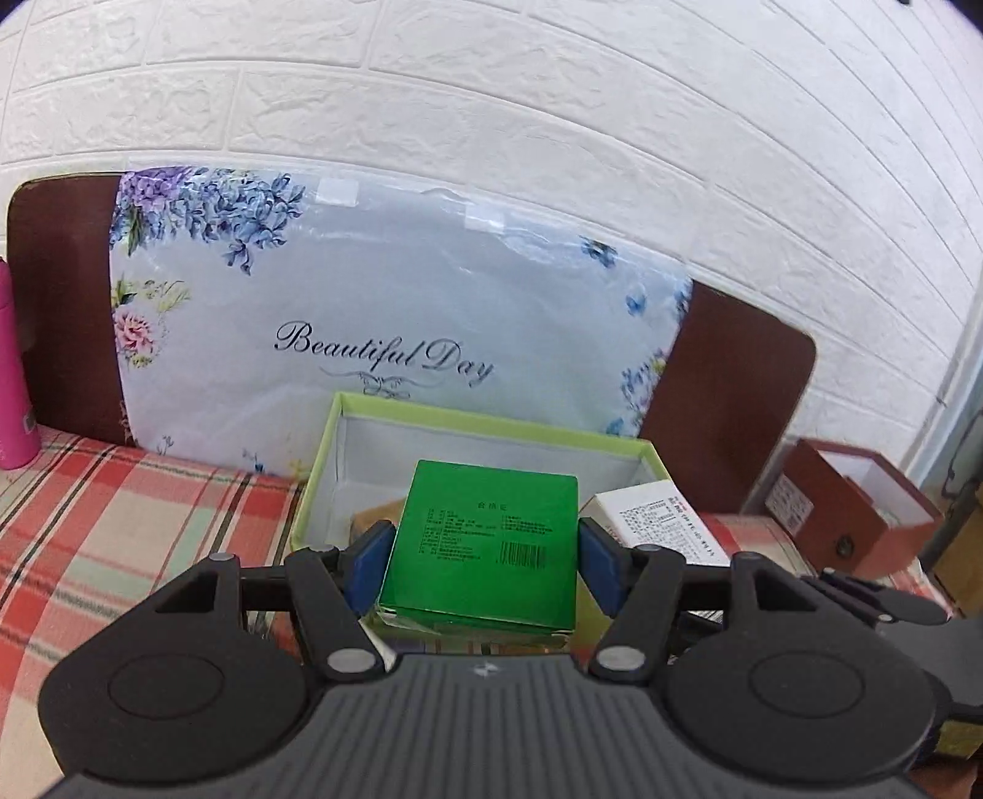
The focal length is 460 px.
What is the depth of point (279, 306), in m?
0.311
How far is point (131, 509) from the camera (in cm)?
28.5
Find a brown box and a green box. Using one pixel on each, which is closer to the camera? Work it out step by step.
Brown box: pixel (851, 511), depth: about 38.5 cm
Green box: pixel (486, 542), depth: about 12.9 cm
Compare the depths: 12.9 < 38.5
Closer: green box
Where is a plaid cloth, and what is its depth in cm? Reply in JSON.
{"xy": [107, 511], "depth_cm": 27.2}
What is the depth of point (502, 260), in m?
0.322
